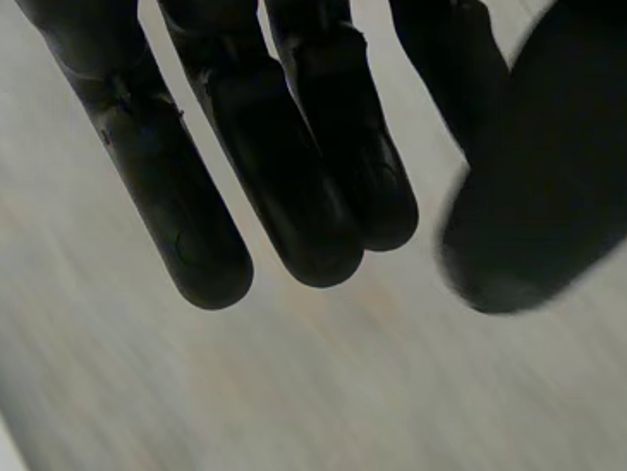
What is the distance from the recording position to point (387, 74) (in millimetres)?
596

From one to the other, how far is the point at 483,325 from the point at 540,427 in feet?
0.311

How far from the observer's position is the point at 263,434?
555 millimetres

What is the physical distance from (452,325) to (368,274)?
82 millimetres

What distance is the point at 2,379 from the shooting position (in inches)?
23.63

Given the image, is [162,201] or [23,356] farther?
[23,356]

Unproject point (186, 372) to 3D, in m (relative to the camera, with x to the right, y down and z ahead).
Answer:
(-0.105, 0.115, 0.575)

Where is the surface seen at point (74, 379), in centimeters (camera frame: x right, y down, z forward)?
(-19.9, 12.2, 59.0)

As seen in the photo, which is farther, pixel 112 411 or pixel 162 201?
pixel 112 411

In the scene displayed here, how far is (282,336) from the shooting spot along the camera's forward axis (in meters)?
0.566

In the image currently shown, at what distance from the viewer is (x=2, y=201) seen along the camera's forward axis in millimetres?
631

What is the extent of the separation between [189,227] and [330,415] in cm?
44.6

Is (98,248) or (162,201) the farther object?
(98,248)

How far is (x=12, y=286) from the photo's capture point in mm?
615

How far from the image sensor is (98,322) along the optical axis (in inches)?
23.45

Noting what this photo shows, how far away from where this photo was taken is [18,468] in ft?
1.960

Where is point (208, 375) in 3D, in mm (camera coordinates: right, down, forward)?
(-86, 117, 570)

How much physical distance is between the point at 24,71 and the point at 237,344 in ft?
1.031

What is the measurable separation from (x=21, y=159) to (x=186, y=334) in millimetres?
217

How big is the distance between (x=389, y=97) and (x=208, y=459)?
34.3 cm

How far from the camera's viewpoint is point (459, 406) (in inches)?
21.01
